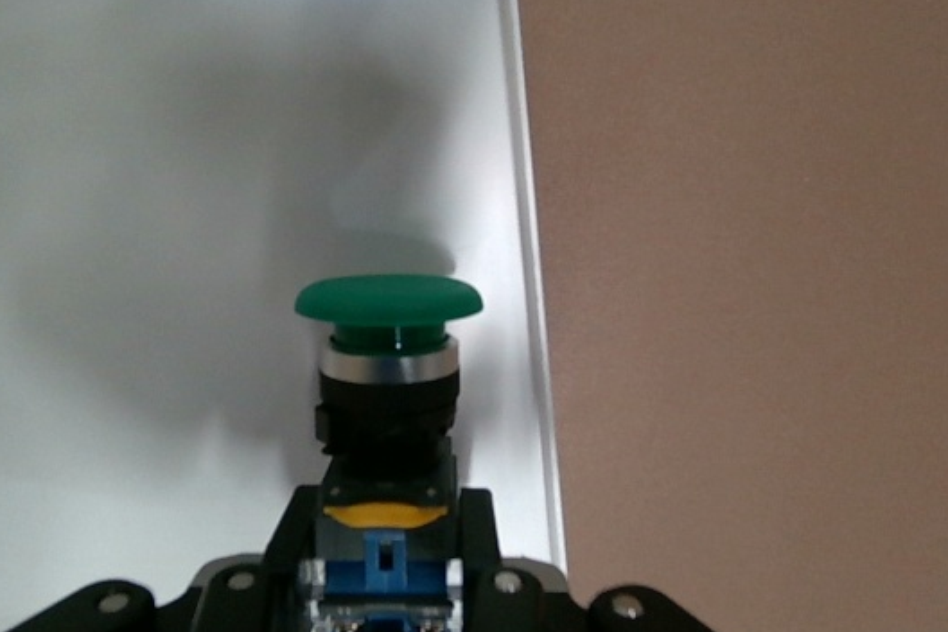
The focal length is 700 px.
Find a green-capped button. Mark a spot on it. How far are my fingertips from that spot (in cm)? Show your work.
Where the fingertips would meet: at (396, 532), depth: about 16.4 cm
Green-capped button: at (385, 313), depth: about 12.9 cm
Forward = object depth - fingertip depth = 12.9 - 16.4 = -3.5 cm
Right of the fingertips: about 0.0 cm
Down from the fingertips: about -5.3 cm
Straight-line distance = sqrt(forward^2 + right^2 + down^2) = sqrt((-3.5)^2 + 0.0^2 + (-5.3)^2) = 6.4 cm
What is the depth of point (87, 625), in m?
0.104
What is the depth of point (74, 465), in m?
0.177
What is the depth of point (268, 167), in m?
0.171
